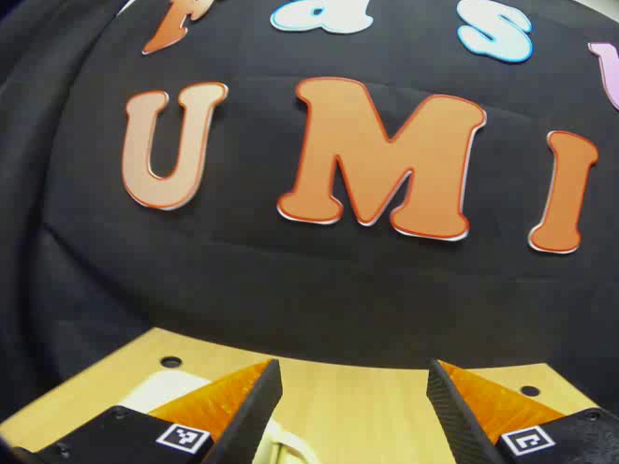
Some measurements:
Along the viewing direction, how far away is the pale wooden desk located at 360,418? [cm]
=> 54.7
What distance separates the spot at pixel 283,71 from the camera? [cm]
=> 54.2
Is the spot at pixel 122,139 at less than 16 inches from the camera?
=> No
